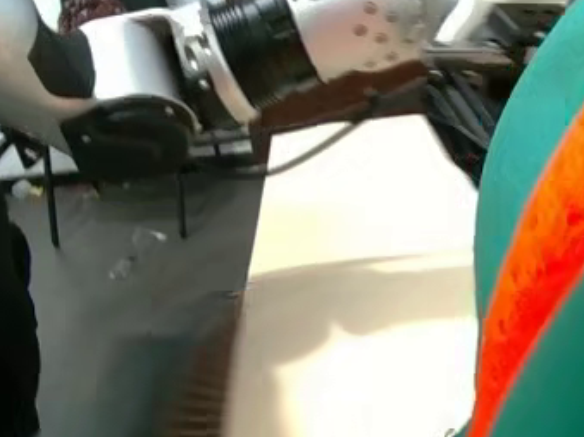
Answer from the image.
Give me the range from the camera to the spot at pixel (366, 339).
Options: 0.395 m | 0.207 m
0.395 m
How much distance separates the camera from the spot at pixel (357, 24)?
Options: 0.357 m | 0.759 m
0.357 m
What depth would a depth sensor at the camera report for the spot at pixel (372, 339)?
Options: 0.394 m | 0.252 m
0.394 m
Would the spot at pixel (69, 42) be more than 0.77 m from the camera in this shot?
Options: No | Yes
No
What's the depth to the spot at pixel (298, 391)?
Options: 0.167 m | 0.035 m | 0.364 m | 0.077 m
0.364 m
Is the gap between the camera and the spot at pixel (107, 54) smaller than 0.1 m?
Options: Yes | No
No
